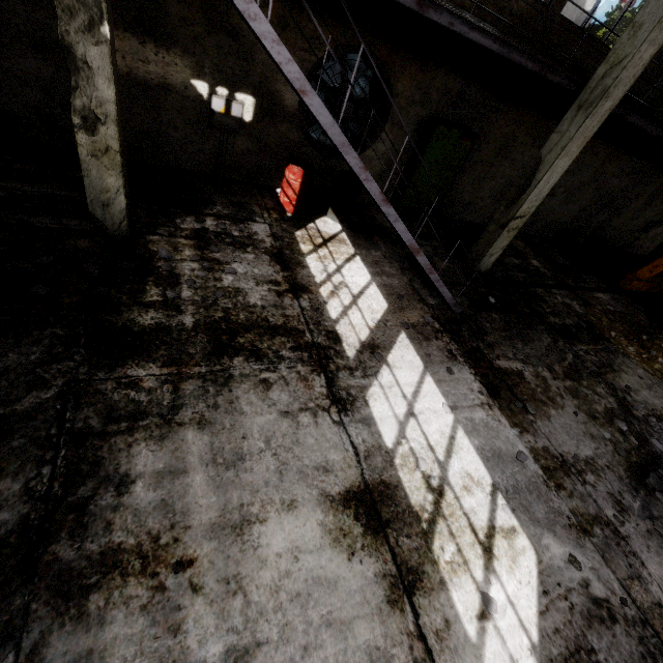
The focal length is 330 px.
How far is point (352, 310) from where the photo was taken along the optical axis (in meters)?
5.80

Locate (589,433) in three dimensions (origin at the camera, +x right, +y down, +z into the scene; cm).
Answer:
(432, 170, 554)

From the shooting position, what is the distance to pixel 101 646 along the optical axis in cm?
227

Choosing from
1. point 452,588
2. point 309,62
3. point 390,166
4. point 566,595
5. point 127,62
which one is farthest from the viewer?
point 390,166

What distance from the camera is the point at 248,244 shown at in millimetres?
6168

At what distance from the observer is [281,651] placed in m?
2.54

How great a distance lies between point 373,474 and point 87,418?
3023 millimetres

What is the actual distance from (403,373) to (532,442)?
217 centimetres

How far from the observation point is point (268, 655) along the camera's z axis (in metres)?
2.50

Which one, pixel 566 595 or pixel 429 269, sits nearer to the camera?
pixel 566 595

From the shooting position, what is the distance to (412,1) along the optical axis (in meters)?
4.59

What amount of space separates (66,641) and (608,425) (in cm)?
762

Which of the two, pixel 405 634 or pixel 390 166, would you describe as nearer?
pixel 405 634

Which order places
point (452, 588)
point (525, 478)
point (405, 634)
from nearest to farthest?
point (405, 634) < point (452, 588) < point (525, 478)

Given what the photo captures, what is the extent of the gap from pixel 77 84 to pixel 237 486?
195 inches

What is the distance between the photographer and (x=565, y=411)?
5730 mm

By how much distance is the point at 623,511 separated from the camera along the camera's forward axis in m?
4.60

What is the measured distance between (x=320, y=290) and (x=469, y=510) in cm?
392

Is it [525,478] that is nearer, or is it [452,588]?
[452,588]

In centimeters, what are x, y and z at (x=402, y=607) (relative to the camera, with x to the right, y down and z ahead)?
(64, 249, 299)

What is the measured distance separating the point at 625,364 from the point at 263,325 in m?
8.36

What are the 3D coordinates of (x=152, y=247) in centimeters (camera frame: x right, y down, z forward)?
(-285, -135, 528)

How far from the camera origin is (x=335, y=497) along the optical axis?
11.4 ft
